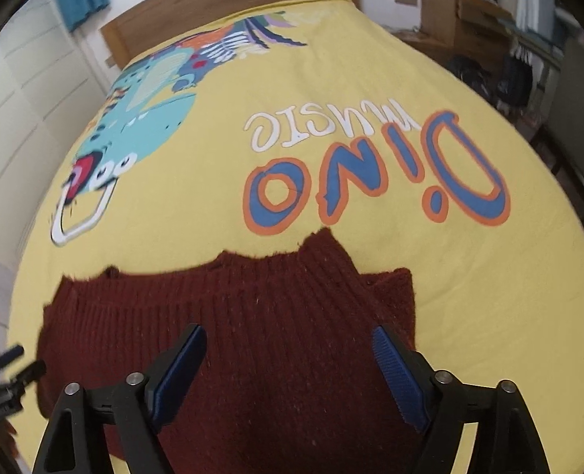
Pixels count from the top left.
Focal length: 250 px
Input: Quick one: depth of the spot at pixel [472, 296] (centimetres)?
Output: 18.7 cm
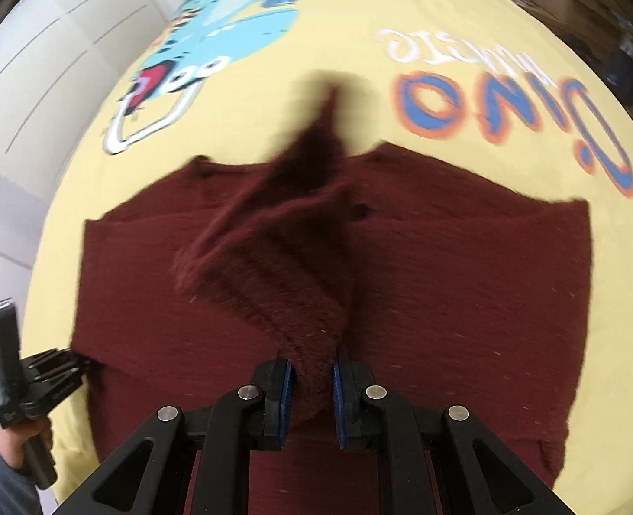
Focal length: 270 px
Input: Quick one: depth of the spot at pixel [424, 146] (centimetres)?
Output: 20.0 cm
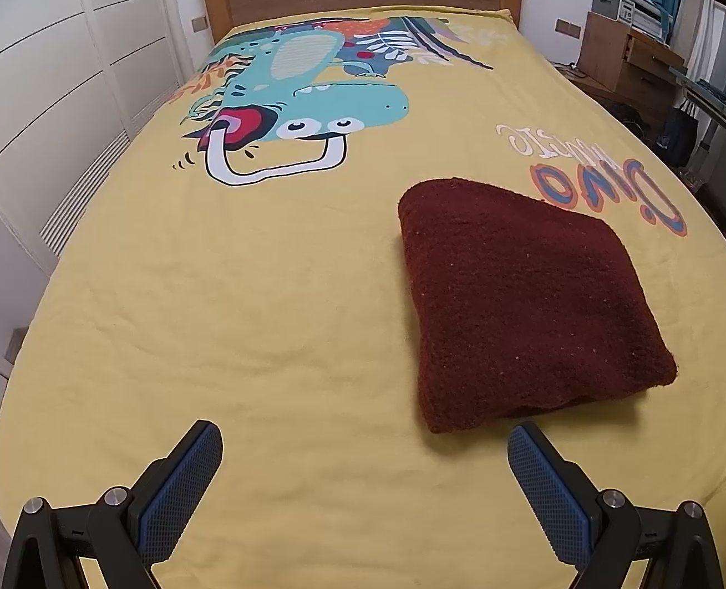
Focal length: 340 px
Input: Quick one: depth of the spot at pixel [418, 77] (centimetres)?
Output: 77.3 cm
